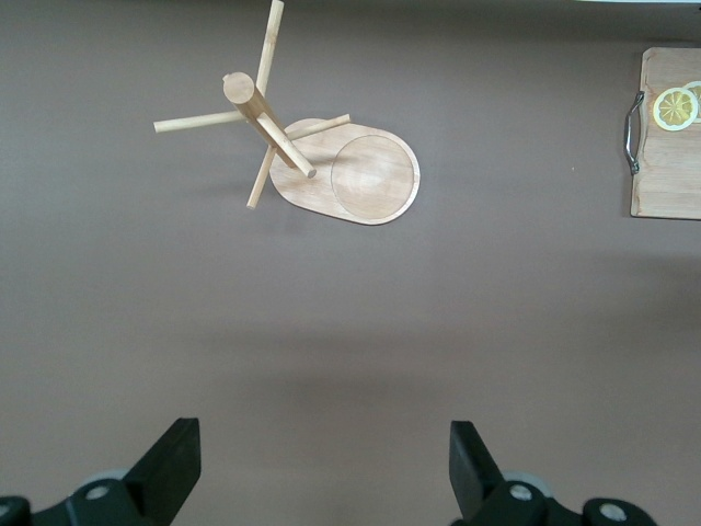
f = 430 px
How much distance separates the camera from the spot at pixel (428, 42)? approximately 23.9 inches
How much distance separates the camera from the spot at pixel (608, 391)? approximately 25.2 inches
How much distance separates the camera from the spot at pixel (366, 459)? approximately 25.4 inches
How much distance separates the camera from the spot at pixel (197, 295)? approximately 24.7 inches
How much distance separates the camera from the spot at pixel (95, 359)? approximately 24.9 inches
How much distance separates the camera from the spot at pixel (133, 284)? approximately 24.7 inches
